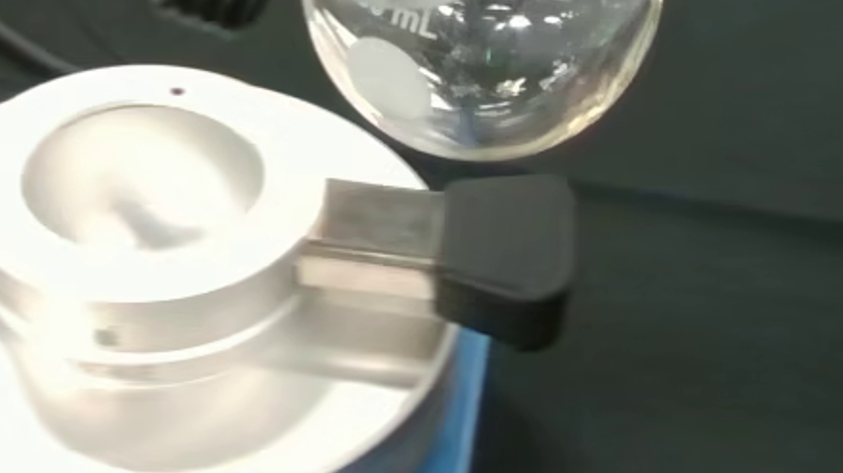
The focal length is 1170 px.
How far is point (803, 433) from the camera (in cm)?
38.3
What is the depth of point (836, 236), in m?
0.450
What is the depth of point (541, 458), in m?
0.362
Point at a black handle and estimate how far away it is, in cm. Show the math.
Position in the image: (506, 257)
Endpoints: (439, 253), (574, 266)
Span in the image = sqrt((574 - 439)^2 + (266 - 253)^2) = 136 px
Physical span ≈ 3.0 cm
Distance = focal length * physical span / span in the image = 1170 * 3.0 / 136 = 25.8 cm
